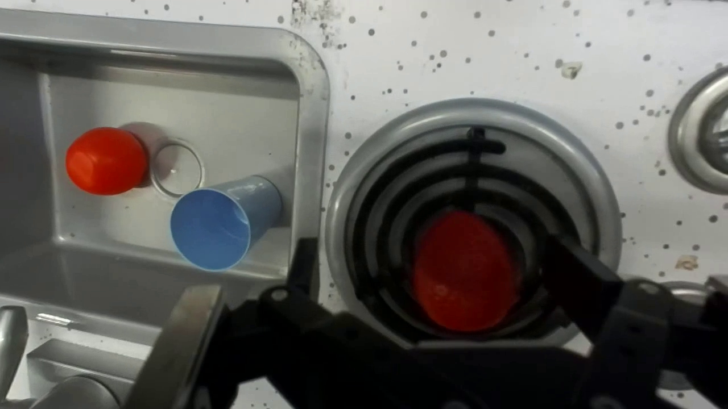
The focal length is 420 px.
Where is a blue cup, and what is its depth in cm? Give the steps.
Pixel: (226, 213)
Opposite edges: (173, 238), (280, 212)
Span in pixels = sqrt((280 - 173)^2 + (238 - 212)^2) = 110 px
Physical span: about 6.4 cm
Distance = focal length * physical span / span in pixels = 420 * 6.4 / 110 = 24.4 cm
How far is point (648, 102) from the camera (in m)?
0.184
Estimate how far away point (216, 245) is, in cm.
23.8
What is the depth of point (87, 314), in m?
0.239
